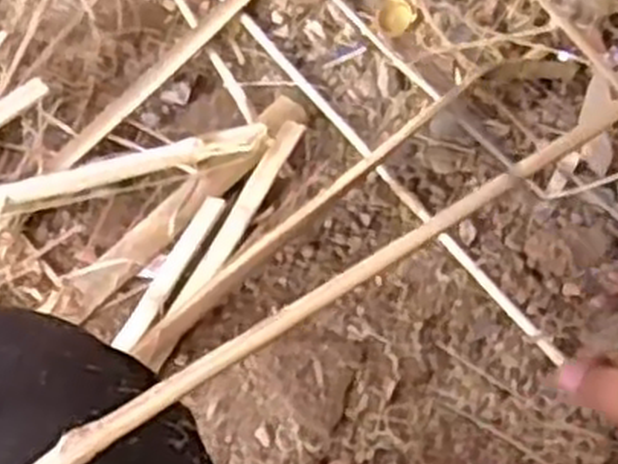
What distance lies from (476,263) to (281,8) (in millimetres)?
354

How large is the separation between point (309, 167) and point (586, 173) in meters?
0.275

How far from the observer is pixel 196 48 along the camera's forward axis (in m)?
1.009

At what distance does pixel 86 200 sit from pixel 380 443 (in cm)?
36.7

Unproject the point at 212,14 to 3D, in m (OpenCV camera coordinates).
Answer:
(-0.102, -0.233, 1.018)

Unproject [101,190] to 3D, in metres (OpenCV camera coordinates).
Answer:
(-0.199, -0.041, 0.939)

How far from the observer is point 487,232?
89.6 cm

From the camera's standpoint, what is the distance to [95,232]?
0.923 m

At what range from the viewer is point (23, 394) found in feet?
1.293

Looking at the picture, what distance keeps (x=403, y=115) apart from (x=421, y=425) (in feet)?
1.042

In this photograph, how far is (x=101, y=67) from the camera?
1030mm

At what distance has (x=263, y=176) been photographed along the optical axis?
920 mm

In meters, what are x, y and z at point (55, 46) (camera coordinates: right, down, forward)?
(-0.267, -0.198, 1.028)

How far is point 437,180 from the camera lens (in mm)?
917

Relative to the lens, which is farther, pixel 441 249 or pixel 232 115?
pixel 232 115

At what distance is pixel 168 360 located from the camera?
0.844m

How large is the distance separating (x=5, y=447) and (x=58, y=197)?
57.3 cm

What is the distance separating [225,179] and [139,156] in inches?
3.47

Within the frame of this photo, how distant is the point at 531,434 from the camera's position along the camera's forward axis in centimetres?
80.3
